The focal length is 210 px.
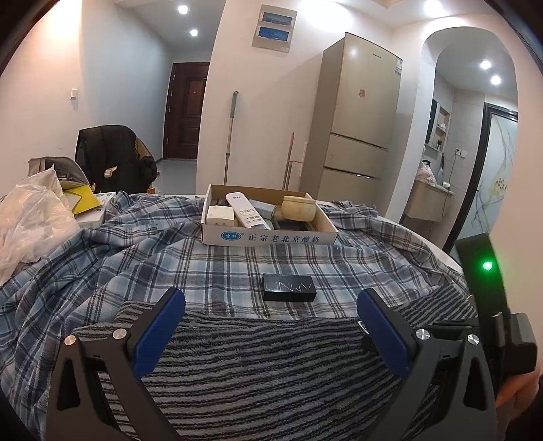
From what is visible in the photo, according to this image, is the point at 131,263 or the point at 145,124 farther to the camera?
the point at 145,124

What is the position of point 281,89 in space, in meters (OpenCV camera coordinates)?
(0.083, -1.182, 1.473)

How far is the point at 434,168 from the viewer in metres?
2.02

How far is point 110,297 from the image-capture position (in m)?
0.18

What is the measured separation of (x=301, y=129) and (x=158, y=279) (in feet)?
5.76

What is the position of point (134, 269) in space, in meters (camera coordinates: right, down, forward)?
(-0.177, 0.052, 0.224)

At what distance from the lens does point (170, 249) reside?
0.29m

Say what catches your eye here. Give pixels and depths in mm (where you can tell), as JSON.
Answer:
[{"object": "white remote", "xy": [244, 211], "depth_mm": 389}, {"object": "round wooden jar", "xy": [298, 209], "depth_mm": 411}, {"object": "mop", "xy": [230, 133], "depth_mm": 1587}, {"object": "dark jacket", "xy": [115, 159], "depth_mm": 1065}, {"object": "fridge", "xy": [356, 135], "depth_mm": 1279}, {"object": "plastic bag", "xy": [31, 217]}]

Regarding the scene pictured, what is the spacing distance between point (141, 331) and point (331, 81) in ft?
5.53

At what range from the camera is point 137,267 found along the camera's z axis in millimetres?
230

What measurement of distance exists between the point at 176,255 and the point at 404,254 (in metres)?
0.46

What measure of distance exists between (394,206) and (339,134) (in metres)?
0.93

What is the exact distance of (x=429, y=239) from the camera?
2.26m

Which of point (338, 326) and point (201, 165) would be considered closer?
point (338, 326)

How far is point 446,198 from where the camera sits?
174.5 centimetres

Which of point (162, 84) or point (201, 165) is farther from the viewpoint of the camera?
point (162, 84)

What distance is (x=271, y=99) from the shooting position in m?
1.51

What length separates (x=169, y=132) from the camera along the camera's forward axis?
3.65 m
